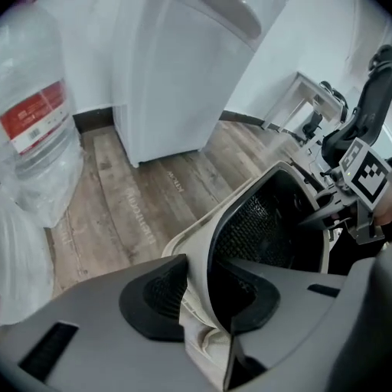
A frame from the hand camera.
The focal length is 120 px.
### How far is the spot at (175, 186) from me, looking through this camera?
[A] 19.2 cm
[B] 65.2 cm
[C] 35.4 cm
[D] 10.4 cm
[C]

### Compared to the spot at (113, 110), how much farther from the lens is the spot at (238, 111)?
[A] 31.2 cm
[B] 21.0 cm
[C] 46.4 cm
[C]

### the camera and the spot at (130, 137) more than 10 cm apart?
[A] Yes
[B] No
[A]

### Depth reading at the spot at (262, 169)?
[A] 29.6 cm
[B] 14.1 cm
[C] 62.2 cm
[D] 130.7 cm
[C]

